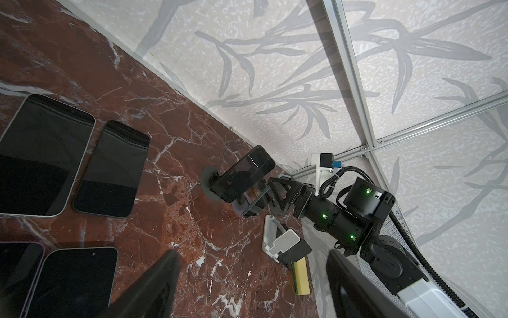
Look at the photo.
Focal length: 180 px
the dark phone at (75, 282) alignment move from the gripper's centerline:
Left by 210 mm and down by 129 mm
forward reach from the gripper tips to the dark phone at (75, 282):
69 mm
